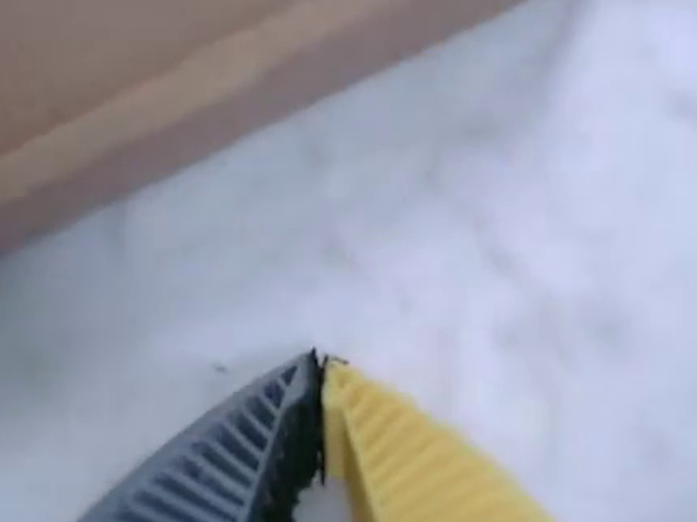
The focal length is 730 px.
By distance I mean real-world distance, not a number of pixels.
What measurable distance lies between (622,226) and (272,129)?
0.064 m

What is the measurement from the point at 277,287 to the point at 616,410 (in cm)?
6.5

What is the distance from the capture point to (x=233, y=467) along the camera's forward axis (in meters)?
0.103

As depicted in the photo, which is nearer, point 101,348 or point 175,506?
point 175,506

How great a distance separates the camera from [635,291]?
12.7 cm

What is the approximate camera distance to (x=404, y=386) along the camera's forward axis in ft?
0.444

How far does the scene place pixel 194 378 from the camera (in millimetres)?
140

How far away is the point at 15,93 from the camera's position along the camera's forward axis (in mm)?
137

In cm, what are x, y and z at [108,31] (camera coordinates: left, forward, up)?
(4.3, 13.4, 4.2)

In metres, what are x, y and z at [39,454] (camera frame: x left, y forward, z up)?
(0.060, 0.146, -0.038)

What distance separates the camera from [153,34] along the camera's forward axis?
13.3cm

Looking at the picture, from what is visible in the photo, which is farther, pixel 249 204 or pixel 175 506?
pixel 249 204

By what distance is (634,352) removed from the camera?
0.128 metres

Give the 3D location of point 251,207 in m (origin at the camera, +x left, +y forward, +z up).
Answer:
(0.018, 0.137, 0.010)

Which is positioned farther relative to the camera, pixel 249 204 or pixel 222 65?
pixel 249 204

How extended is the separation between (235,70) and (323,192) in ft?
0.157

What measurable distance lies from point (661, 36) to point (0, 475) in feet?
0.484

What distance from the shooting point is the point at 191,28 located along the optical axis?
0.132 metres

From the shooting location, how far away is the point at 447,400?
13.4cm

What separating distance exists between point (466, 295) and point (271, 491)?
0.168 ft
